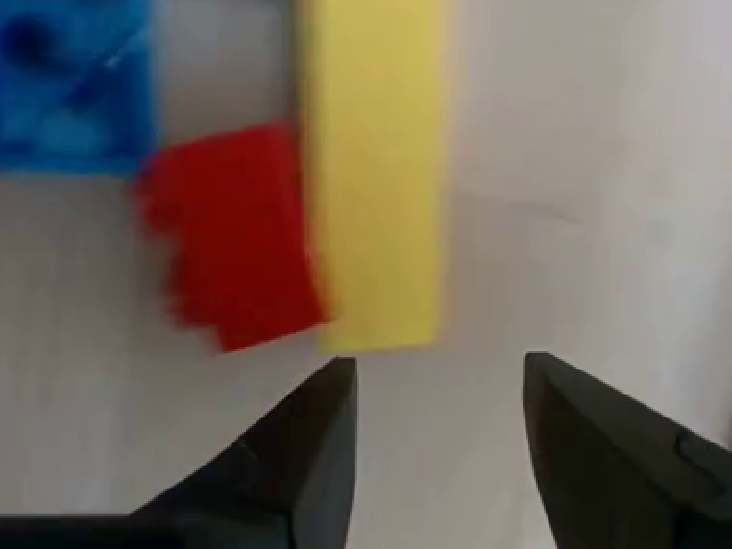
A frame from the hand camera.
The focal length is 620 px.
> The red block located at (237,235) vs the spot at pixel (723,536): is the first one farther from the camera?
Yes
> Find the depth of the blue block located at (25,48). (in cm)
The depth is 9 centimetres.
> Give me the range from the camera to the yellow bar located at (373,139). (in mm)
Maybe 107 millimetres.
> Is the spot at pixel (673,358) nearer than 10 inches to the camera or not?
Yes
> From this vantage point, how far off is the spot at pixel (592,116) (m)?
Roughly 0.13 metres from the viewpoint.
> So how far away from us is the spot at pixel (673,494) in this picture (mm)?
It's roughly 60 millimetres from the lens.
